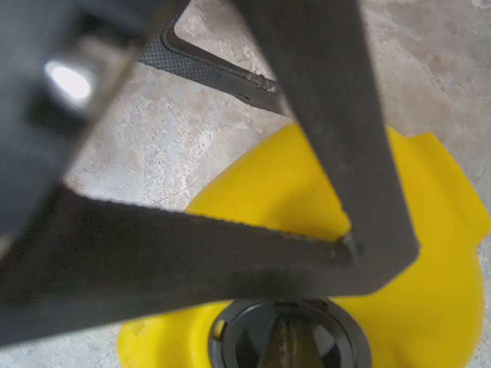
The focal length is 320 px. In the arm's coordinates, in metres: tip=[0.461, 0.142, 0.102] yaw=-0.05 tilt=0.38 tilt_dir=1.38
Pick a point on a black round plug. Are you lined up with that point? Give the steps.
Black round plug: at (240, 344)
Spot straight below the gripper: (280, 227)
Gap right in the image: about -0.014 m
Gap up in the image: about -0.004 m
Image right, in the arm's axes = (cos(yaw), sin(yaw)) = (cos(-0.05), sin(-0.05)) = (0.999, -0.050)
Image up, in the arm's axes = (-sin(yaw), cos(yaw)) = (0.050, 0.999)
Move = gap right * image right + gap up * image up = -0.014 * (0.999, -0.050) + (-0.004) * (0.050, 0.999) = (-0.014, -0.003) m
Target = tip + move = (0.461, 0.142) + (-0.014, -0.003) = (0.447, 0.139) m
Length of the move = sqrt((-0.014)^2 + (-0.003)^2) = 0.014 m
Lined up (within 0.02 m)? 0.014 < 0.02, so yes
